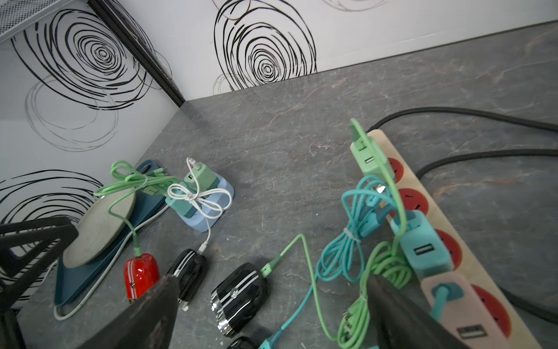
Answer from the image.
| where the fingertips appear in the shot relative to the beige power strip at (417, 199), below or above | below |
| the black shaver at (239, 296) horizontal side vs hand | left |
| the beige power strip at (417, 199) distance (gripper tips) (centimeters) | 18.6 |
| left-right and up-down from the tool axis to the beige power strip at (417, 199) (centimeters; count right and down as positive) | (14.9, 2.5) |
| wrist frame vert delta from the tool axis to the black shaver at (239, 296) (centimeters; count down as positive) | 13.4 |
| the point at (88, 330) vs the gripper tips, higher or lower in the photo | lower |
